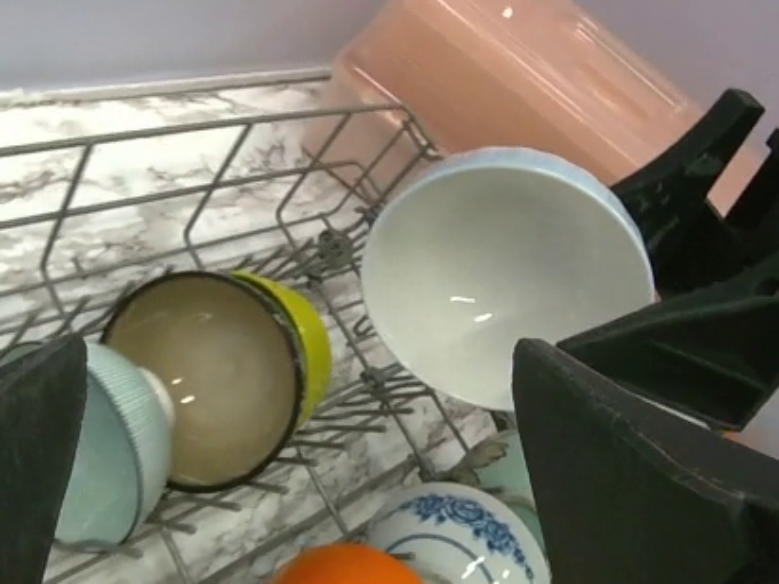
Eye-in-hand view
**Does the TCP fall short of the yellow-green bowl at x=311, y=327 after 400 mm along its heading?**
no

